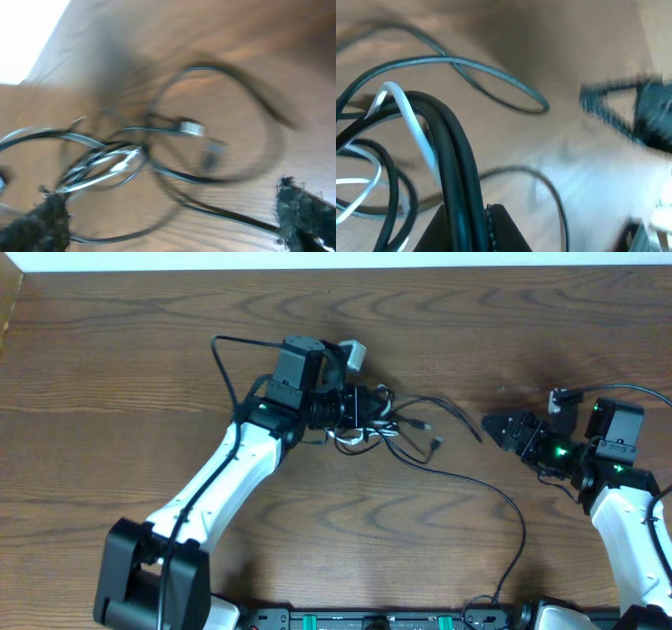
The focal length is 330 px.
Which of point (500, 224) and point (410, 193) is at the front, depth-wise?
point (500, 224)
What depth would a depth sensor at the camera report for point (578, 211), in m? Leave out the unit.
0.470
Figure out whether point (600, 178) or point (655, 123) is nearer the camera.
point (655, 123)
What's the distance from my viewpoint to point (389, 153), in m? Leave out the unit.
0.242
Point (563, 22) — depth, in m? Leave out the unit.
0.507
